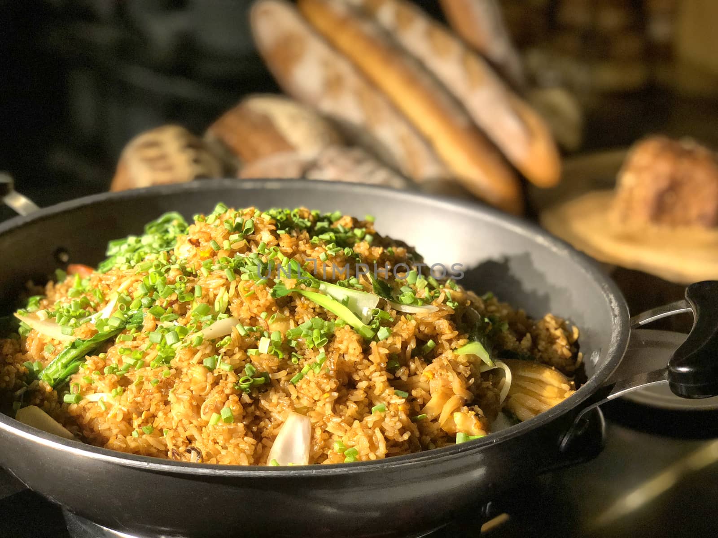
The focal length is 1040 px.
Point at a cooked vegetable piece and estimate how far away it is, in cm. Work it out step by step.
Pixel: (81, 351)
Edge pixels: (41, 379), (142, 311)
Size in the image = sqrt((142 - 41)^2 + (379 - 311)^2) = 122 px
True size ≈ 6.7 cm
Distance = focal length * true size / size in the image = 1040 * 6.7 / 122 = 57.1 cm
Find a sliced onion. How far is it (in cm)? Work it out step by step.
Pixel: (352, 299)
Edge pixels: (319, 284), (373, 309)
Size in the image = sqrt((373 - 319)^2 + (309 - 284)^2) = 60 px
True size ≈ 3.3 cm
Distance = focal length * true size / size in the image = 1040 * 3.3 / 60 = 57.2 cm
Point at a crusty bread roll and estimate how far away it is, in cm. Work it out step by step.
Pixel: (326, 167)
Edge pixels: (242, 168), (409, 181)
Size in the image = sqrt((409 - 242)^2 + (181 - 168)^2) = 168 px
True size ≈ 15.2 cm
Distance = focal length * true size / size in the image = 1040 * 15.2 / 168 = 94.1 cm
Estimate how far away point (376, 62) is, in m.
1.092
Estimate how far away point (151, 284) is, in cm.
59.2
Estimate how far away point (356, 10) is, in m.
1.150
